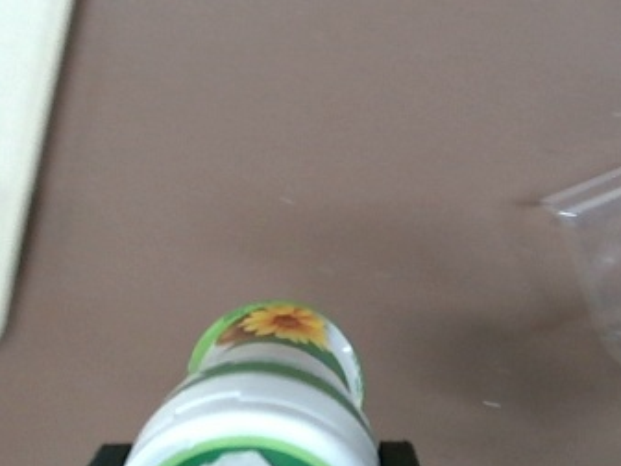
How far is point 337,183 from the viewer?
39.4 cm

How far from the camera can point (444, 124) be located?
1.268ft

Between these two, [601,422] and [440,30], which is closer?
[440,30]

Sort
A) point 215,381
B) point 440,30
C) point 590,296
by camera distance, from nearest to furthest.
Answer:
point 215,381 → point 440,30 → point 590,296

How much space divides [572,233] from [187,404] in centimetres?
31.9

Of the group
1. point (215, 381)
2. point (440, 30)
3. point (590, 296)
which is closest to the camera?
point (215, 381)

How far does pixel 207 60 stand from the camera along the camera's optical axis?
0.38 metres

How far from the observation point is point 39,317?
1.351 ft

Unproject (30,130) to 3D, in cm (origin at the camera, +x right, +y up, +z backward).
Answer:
(-15.1, 5.5, -38.1)

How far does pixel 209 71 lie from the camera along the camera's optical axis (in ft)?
1.24

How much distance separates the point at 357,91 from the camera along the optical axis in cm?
38.1

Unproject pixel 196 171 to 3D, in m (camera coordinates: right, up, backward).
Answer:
(-0.063, 0.034, -0.391)

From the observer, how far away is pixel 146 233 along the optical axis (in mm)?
400

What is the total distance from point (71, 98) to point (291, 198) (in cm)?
13.0

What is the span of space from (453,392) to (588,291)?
0.10 m

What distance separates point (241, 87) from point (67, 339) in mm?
179

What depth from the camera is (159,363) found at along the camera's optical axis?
42.1 cm

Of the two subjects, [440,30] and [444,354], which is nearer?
[440,30]

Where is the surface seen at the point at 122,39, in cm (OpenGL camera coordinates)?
(-9.9, 10.2, -37.2)

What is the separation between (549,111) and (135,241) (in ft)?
0.78

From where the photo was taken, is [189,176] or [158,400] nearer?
[189,176]

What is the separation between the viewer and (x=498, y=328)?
418 millimetres

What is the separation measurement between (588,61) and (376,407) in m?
0.23
